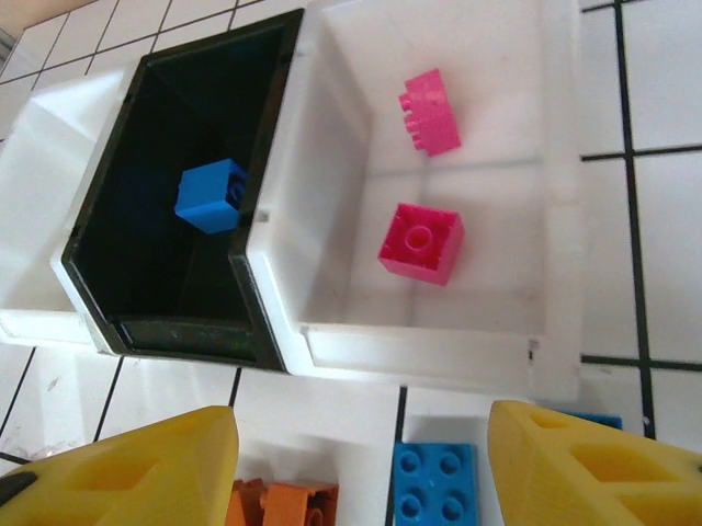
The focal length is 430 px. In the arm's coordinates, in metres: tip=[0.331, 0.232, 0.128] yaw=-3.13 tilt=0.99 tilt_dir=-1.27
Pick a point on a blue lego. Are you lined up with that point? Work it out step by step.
Blue lego: pixel (434, 476)
Spot straight below the gripper: (456, 451)
Offset right in the image ≈ -0.009 m
Offset up in the image ≈ -0.009 m
Image right, in the arm's axes = (cos(yaw), sin(yaw)) = (cos(-3.13), sin(-3.13)) = (-1.000, -0.012)
Image up, in the arm's axes = (-sin(yaw), cos(yaw)) = (0.012, -1.000)
Move = offset right × image right + offset up × image up = -0.009 × (-1.000, -0.012) + (-0.009) × (0.012, -1.000) = (0.009, 0.009) m
Target = tip + move = (0.331, 0.232) + (0.009, 0.009) = (0.340, 0.241) m
Distance to move = √(0.009² + 0.009²) = 0.013 m
Lined up (within 0.02 m)? 0.013 < 0.02, so yes
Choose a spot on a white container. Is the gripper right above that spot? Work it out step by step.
White container: pixel (366, 336)
Spot straight below the gripper: (456, 451)
Offset right in the image ≈ -0.025 m
Offset up in the image ≈ 0.043 m
Image right, in the arm's axes = (cos(yaw), sin(yaw)) = (cos(-3.13), sin(-3.13)) = (-1.000, -0.012)
Image up, in the arm's axes = (-sin(yaw), cos(yaw)) = (0.012, -1.000)
Move = offset right × image right + offset up × image up = -0.025 × (-1.000, -0.012) + 0.043 × (0.012, -1.000) = (0.026, -0.043) m
Target = tip + move = (0.331, 0.232) + (0.026, -0.043) = (0.357, 0.189) m
Distance to move = √(0.026² + (-0.043)²) = 0.050 m
Lined up (within 0.02 m)? 0.050 ≥ 0.02, so no
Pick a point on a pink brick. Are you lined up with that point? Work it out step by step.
Pink brick: pixel (425, 236)
Spot straight below the gripper: (456, 451)
Offset right in the image ≈ -0.002 m
Offset up in the image ≈ 0.095 m
Image right, in the arm's axes = (cos(yaw), sin(yaw)) = (cos(-3.13), sin(-3.13)) = (-1.000, -0.012)
Image up, in the arm's axes = (-sin(yaw), cos(yaw)) = (0.012, -1.000)
Move = offset right × image right + offset up × image up = -0.002 × (-1.000, -0.012) + 0.095 × (0.012, -1.000) = (0.003, -0.095) m
Target = tip + move = (0.331, 0.232) + (0.003, -0.095) = (0.334, 0.137) m
Distance to move = √(0.003² + (-0.095)²) = 0.095 m
Lined up (within 0.02 m)? 0.095 ≥ 0.02, so no
